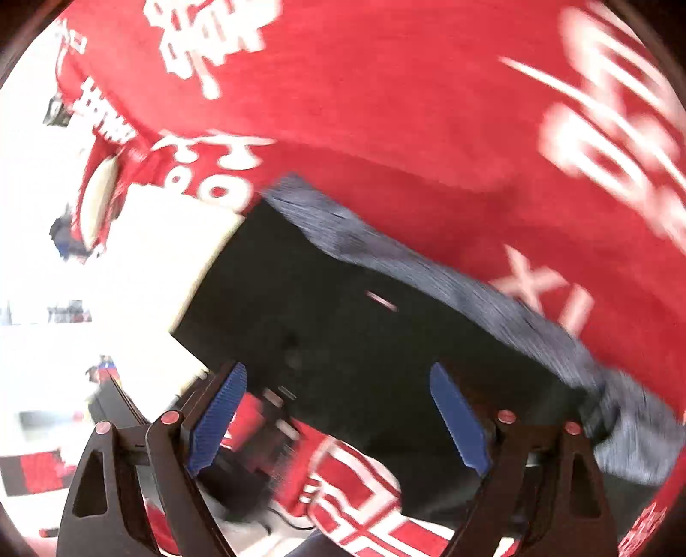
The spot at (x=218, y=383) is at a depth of 0.091 m.
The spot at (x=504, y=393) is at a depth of 0.215 m.
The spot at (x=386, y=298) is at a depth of 0.272 m.
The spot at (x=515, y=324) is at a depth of 0.227 m.
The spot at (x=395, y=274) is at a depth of 0.272 m.
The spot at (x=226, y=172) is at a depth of 0.391 m.
